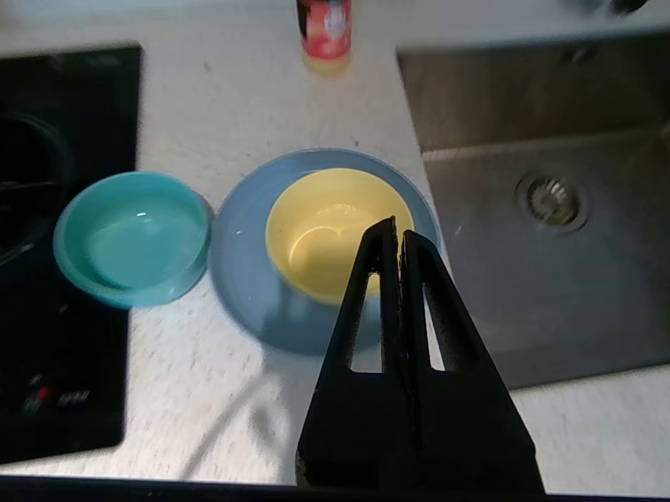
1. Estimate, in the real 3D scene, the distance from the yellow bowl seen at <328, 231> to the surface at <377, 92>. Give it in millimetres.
199 millimetres
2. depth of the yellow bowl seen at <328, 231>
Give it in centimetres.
42.5 centimetres
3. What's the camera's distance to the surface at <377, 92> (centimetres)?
52.1 centimetres
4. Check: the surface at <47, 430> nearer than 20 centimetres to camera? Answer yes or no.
No
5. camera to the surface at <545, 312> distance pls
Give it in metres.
0.619 metres
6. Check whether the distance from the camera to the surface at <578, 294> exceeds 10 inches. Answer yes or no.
Yes
